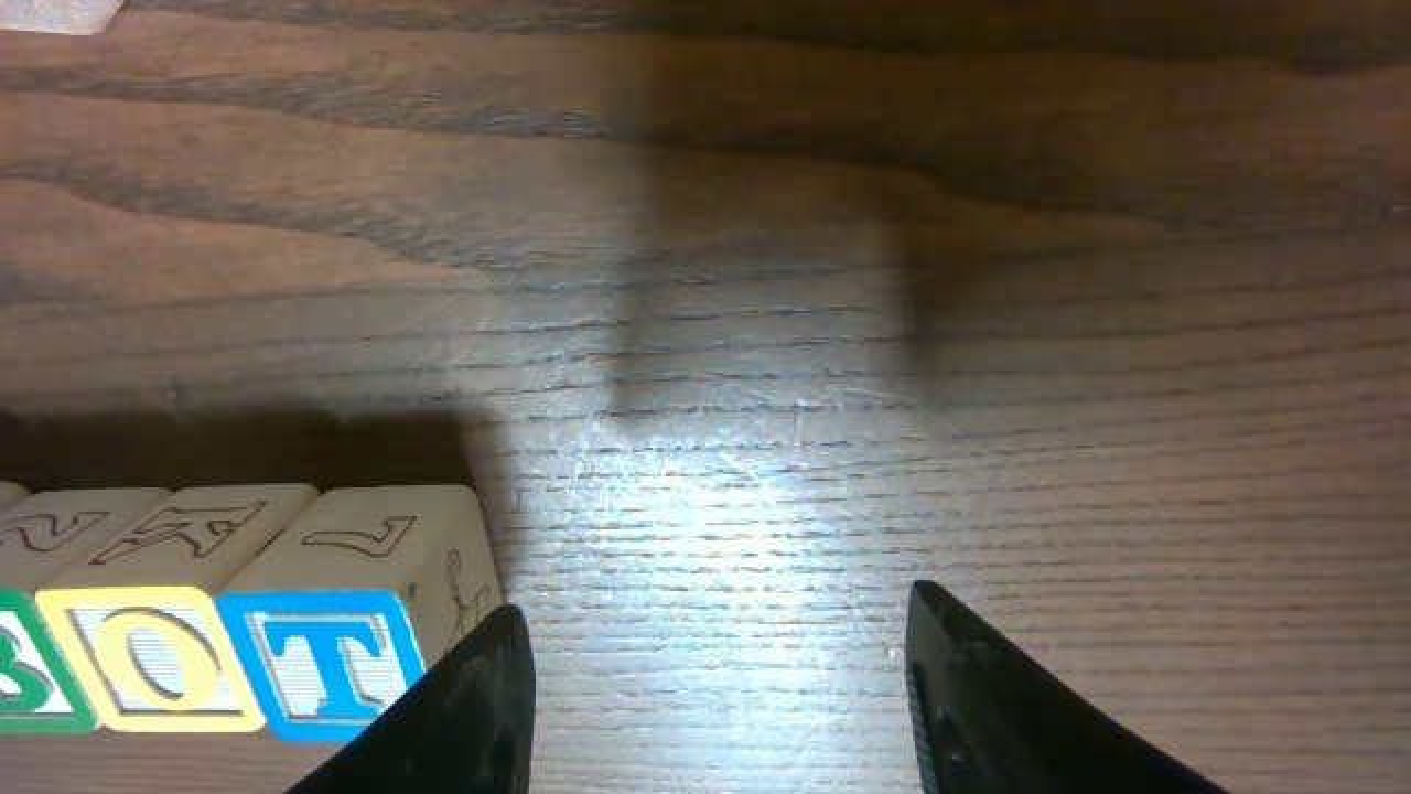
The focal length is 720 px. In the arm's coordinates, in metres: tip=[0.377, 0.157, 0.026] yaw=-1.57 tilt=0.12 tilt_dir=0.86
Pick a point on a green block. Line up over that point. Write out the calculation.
Green block: at (40, 695)
Going straight down, the gripper lands at: (717, 520)
Error right in the picture ≈ -0.109 m
Error up in the picture ≈ -0.022 m
Picture right, in the arm's axes = (cos(yaw), sin(yaw)) = (cos(-1.57), sin(-1.57)) = (0.001, -1.000)
Picture up, in the arm's axes = (-sin(yaw), cos(yaw)) = (1.000, 0.001)
Move = error right · picture right + error up · picture up = -0.109 · (0.001, -1.000) + (-0.022) · (1.000, 0.001) = (-0.022, 0.109) m
Target = tip + move = (0.377, 0.157) + (-0.022, 0.109) = (0.355, 0.266) m
Length of the move = √((-0.022)² + 0.109²) = 0.111 m
Lined up already (within 0.02 m)? 0.111 ≥ 0.02, so no
